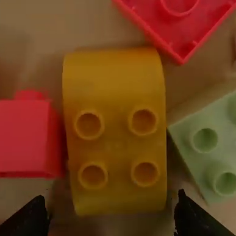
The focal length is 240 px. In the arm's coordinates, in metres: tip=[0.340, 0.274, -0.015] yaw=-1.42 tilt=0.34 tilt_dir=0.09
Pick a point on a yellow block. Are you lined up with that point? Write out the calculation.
Yellow block: at (118, 133)
Going straight down, the gripper lands at: (110, 209)
Gap right in the image ≈ 0.002 m
Gap up in the image ≈ 0.034 m
Image right, in the arm's axes = (cos(yaw), sin(yaw)) = (cos(-1.42), sin(-1.42)) = (0.150, -0.989)
Image up, in the arm's axes = (-sin(yaw), cos(yaw)) = (0.989, 0.150)
Move = gap right × image right + gap up × image up = 0.002 × (0.150, -0.989) + 0.034 × (0.989, 0.150) = (0.034, 0.003) m
Goal = tip + move = (0.340, 0.274) + (0.034, 0.003) = (0.374, 0.277) m
Distance to move = √(0.034² + 0.003²) = 0.034 m
Lined up (within 0.02 m)? 0.034 ≥ 0.02, so no
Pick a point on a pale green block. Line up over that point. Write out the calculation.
Pale green block: at (232, 139)
Going straight down, the gripper lands at: (110, 209)
Gap right in the image ≈ 0.039 m
Gap up in the image ≈ 0.031 m
Image right, in the arm's axes = (cos(yaw), sin(yaw)) = (cos(-1.42), sin(-1.42)) = (0.150, -0.989)
Image up, in the arm's axes = (-sin(yaw), cos(yaw)) = (0.989, 0.150)
Move = gap right × image right + gap up × image up = 0.039 × (0.150, -0.989) + 0.031 × (0.989, 0.150) = (0.037, -0.034) m
Goal = tip + move = (0.340, 0.274) + (0.037, -0.034) = (0.377, 0.240) m
Distance to move = √(0.037² + (-0.034)²) = 0.050 m
Lined up before the move (within 0.02 m)? 0.050 ≥ 0.02, so no
